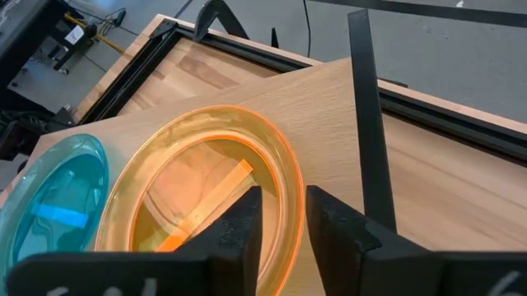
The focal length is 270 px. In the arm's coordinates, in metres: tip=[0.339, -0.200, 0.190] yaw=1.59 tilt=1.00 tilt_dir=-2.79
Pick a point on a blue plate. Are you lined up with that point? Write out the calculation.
Blue plate: at (52, 210)
Going straight down, the gripper lands at: (323, 226)
Error right in the image ≈ -0.276 m
Error up in the image ≈ 0.047 m
Image right, in the arm's axes = (cos(yaw), sin(yaw)) = (cos(1.59), sin(1.59)) = (-0.019, 1.000)
Image up, in the arm's axes = (-sin(yaw), cos(yaw)) = (-1.000, -0.019)
Move = error right × image right + error up × image up = -0.276 × (-0.019, 1.000) + 0.047 × (-1.000, -0.019) = (-0.042, -0.277) m
New position = tip + move = (0.339, -0.200) + (-0.042, -0.277) = (0.297, -0.477) m
Distance to move = √((-0.042)² + (-0.277)²) = 0.280 m
Lined up (within 0.02 m)? 0.280 ≥ 0.02, so no
